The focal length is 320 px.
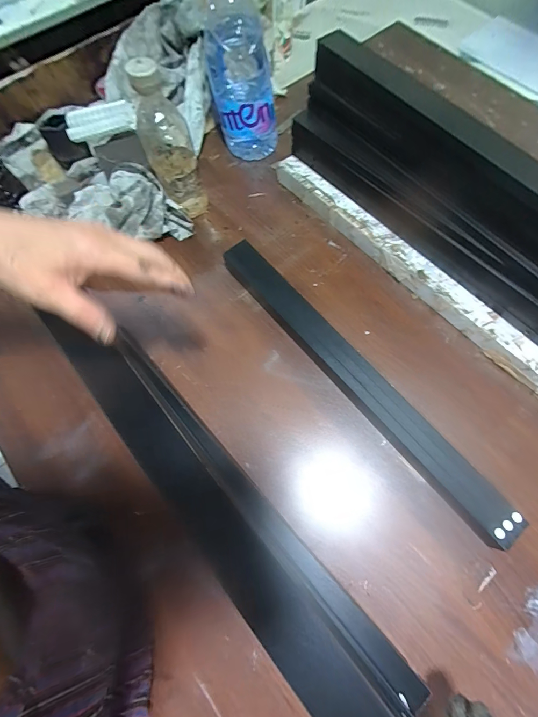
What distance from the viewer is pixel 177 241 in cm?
61.5

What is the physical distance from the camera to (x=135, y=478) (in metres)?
0.452

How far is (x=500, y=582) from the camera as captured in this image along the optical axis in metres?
0.345

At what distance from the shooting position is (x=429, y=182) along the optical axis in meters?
0.444

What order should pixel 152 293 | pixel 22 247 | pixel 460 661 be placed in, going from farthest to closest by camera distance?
pixel 152 293, pixel 460 661, pixel 22 247

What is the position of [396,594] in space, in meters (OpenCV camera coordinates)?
(0.157, 0.288, 0.354)

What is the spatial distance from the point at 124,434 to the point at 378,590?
1.288 ft

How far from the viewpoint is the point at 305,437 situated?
17.58 inches

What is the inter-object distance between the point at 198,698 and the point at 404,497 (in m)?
0.330

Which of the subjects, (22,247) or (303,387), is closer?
(22,247)

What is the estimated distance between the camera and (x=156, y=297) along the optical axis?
571mm

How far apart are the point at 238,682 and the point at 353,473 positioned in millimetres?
271

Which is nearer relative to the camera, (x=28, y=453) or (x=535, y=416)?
(x=535, y=416)

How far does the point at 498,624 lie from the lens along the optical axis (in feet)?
1.085

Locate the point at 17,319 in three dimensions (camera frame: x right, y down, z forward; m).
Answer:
(-0.402, -0.058, 0.586)

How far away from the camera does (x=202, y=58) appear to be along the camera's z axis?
0.587 meters

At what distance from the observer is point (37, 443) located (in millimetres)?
492

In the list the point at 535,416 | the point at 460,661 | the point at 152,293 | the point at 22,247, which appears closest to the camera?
the point at 22,247

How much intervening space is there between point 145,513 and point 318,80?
0.646 metres

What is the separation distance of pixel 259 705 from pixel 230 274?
1.914 feet

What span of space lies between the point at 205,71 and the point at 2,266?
1.844 feet

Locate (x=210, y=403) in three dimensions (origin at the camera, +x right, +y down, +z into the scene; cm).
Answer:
(-8.0, 6.9, 48.6)

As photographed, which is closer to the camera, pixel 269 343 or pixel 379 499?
pixel 379 499
